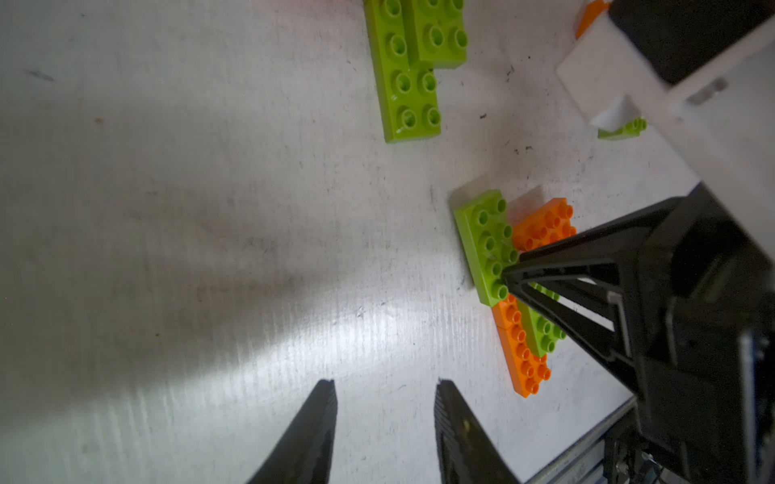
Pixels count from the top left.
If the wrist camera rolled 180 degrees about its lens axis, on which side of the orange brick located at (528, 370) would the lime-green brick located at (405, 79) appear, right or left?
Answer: right
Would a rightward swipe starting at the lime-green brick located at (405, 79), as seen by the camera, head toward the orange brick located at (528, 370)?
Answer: yes
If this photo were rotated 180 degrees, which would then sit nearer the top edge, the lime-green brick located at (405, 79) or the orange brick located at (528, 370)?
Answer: the orange brick
